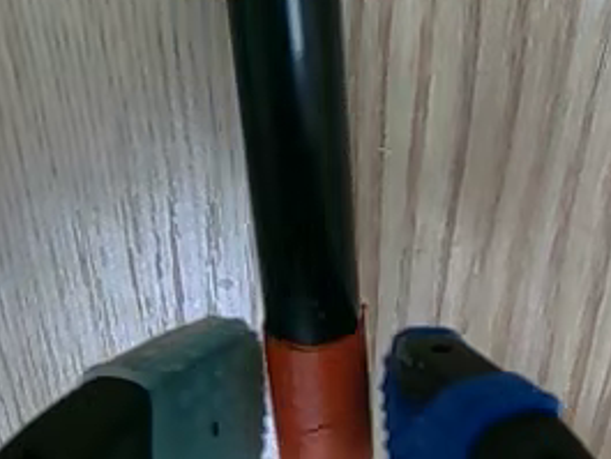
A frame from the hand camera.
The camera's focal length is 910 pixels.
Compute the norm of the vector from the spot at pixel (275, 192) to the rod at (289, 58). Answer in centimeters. 1.4cm
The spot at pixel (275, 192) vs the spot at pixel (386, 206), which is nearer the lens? The spot at pixel (275, 192)
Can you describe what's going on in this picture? A long cylindrical object, glossy black along most of its visible length and reddish-brown at the bottom, lies against a pale wood-grain surface. Two gripper fingers come in from the lower edge on either side of it, one greyish-green and the other with blue and dark parts.
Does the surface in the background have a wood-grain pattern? Yes, it has a streaky wood-grain pattern.
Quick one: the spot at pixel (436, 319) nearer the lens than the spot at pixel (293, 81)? No
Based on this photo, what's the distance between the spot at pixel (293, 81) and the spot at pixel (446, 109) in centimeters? 3.3cm
